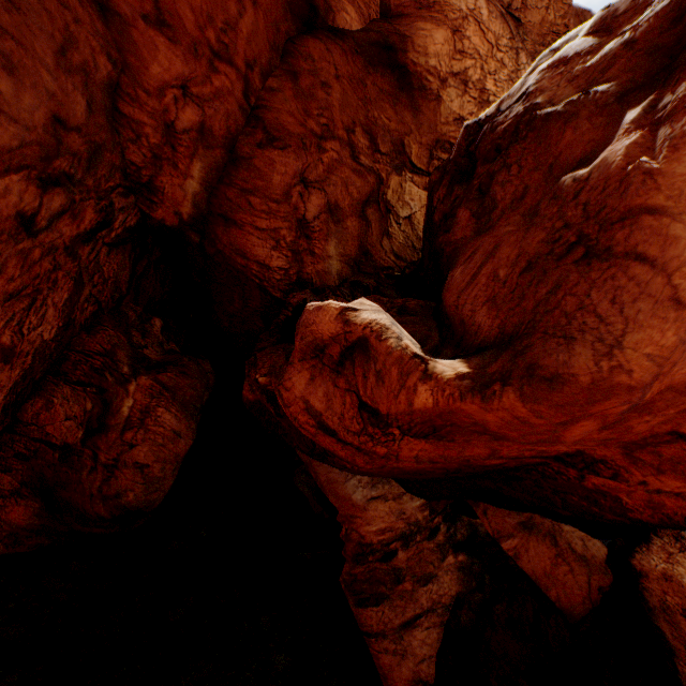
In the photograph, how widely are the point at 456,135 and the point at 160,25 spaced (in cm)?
1078

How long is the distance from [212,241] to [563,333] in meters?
13.9

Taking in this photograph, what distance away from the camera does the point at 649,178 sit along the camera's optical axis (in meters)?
3.79

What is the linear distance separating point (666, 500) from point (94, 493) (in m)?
15.3

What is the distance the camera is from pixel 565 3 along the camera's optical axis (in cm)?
1861

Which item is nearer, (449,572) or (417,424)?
(417,424)

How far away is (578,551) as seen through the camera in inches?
371

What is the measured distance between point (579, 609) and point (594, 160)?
1052cm

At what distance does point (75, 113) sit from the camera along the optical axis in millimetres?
9445

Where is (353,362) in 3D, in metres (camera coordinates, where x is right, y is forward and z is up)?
(0.18, 5.98, -0.35)

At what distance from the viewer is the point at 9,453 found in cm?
1078

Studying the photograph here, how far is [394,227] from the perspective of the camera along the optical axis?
14227 mm

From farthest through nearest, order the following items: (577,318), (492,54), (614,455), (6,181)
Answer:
1. (492,54)
2. (6,181)
3. (614,455)
4. (577,318)

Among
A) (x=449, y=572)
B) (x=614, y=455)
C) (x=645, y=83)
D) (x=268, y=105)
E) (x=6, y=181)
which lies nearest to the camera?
(x=645, y=83)

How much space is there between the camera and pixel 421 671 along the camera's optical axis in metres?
9.41

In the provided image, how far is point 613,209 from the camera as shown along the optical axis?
3.99 m

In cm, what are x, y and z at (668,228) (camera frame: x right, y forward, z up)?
(330, 348, 116)

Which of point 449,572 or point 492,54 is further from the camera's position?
point 492,54

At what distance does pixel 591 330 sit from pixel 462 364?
1.52m

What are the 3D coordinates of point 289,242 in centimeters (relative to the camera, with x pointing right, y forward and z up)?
(-200, 1295, 378)

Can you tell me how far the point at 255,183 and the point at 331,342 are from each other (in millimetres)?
9289

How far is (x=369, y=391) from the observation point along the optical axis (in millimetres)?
5781

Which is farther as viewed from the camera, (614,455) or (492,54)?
(492,54)
